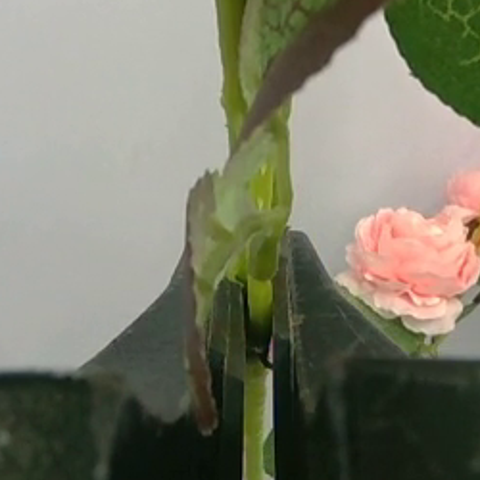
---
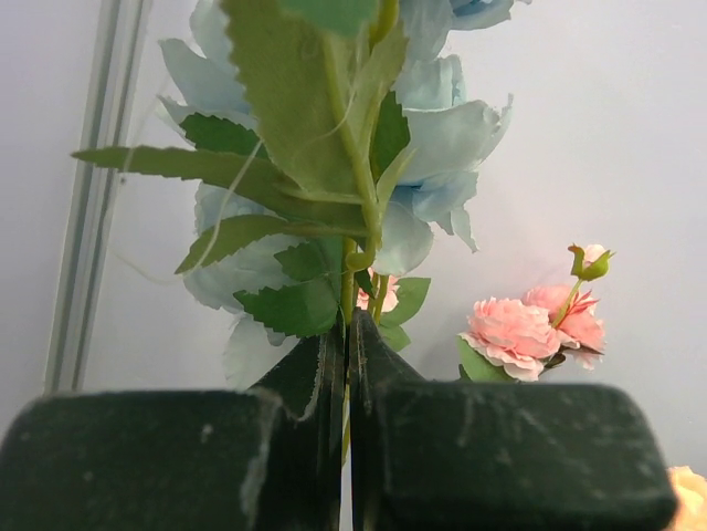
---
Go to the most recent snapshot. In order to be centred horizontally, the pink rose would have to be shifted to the left.
